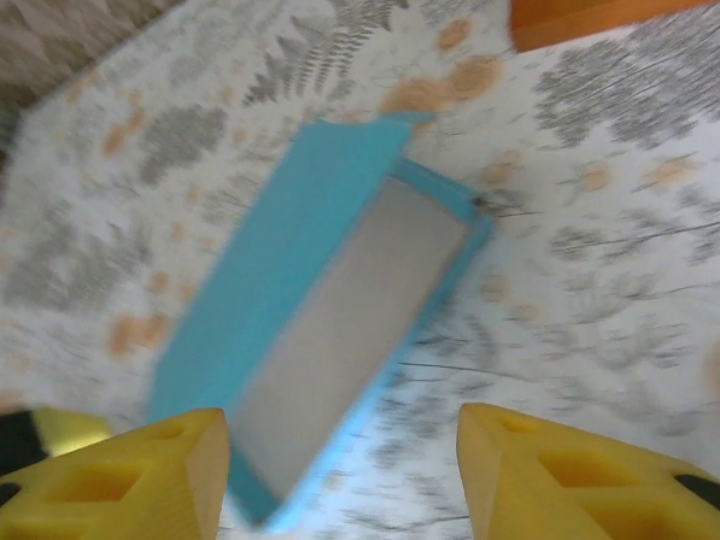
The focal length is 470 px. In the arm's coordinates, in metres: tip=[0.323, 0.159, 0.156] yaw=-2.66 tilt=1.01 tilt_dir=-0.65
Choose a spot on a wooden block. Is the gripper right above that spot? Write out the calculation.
Wooden block: pixel (563, 0)
Spot straight below the gripper: (529, 448)
Gap right in the picture ≈ 0.062 m
Gap up in the picture ≈ 0.209 m
Picture right, in the arm's axes = (cos(yaw), sin(yaw)) = (cos(-2.66), sin(-2.66)) = (-0.886, -0.463)
Picture up, in the arm's axes = (-sin(yaw), cos(yaw)) = (0.463, -0.886)
Move = gap right × picture right + gap up × picture up = 0.062 × (-0.886, -0.463) + 0.209 × (0.463, -0.886) = (0.042, -0.214) m
New position = tip + move = (0.323, 0.159) + (0.042, -0.214) = (0.365, -0.055) m
Distance to move = √(0.042² + (-0.214)²) = 0.218 m
Lined up (within 0.02 m)? 0.218 ≥ 0.02, so no
